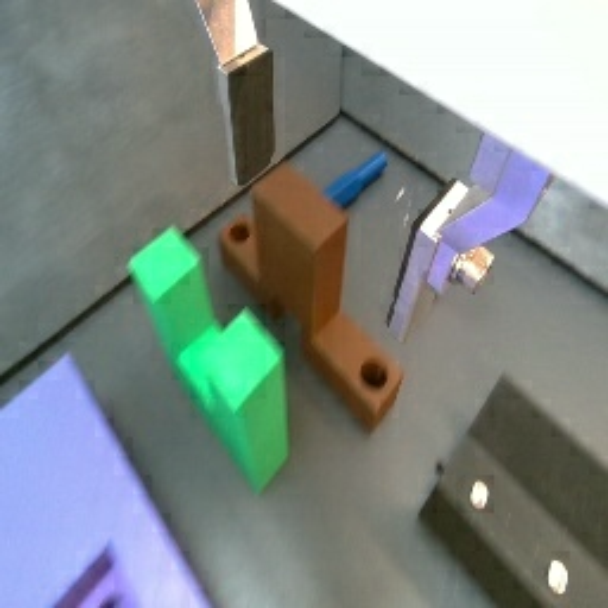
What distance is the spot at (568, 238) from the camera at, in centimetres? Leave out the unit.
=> 33.7
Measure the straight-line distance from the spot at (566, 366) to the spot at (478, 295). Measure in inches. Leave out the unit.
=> 3.1
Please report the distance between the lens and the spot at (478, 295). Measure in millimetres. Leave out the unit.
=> 331
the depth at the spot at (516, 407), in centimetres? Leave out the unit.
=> 24.4
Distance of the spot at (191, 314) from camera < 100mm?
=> no
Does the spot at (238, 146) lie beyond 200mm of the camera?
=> no
